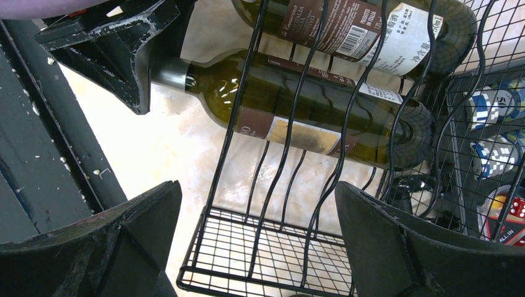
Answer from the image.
(1) In the camera's view, shifting the gripper which way, left or right, would narrow the sideways gap to the brown label at (352,24)?
A) right B) left
Solution: A) right
(2) Reading the scene right to left like a line of text, which comes first, the brown label at (352,24) or the wine bottle at (207,80)?
A) the brown label B) the wine bottle
Solution: A) the brown label
